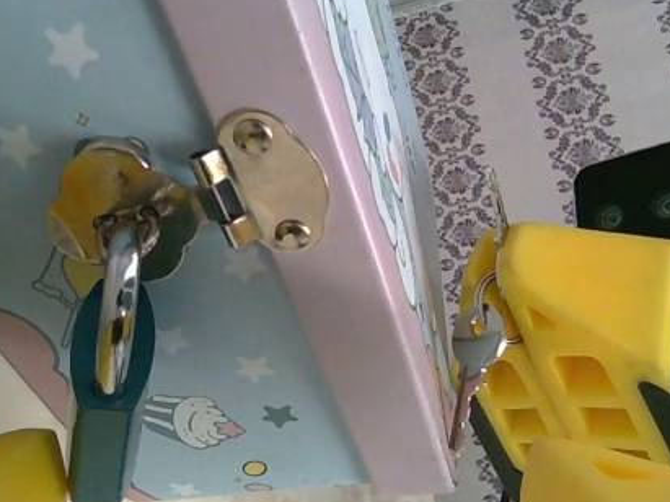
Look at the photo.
1. How far laterally do the gripper fingers have to travel to be aligned with the padlock at (111, 398)? No need to be exact. Reply in plain English.
The left/right gap between the gripper fingers and the padlock at (111, 398) measures 1 inch to the left.
2. If the jaws kept going straight ahead, would they pass within 2 inches of the key at (470, 365)? Reply YES or NO.
YES.
3. In the robot's wrist image, does the tool tip move up or down to aim at the padlock at (111, 398)? Reply in plain English.
From the wrist cam's viewpoint, getting the tool on the padlock at (111, 398) means going up.
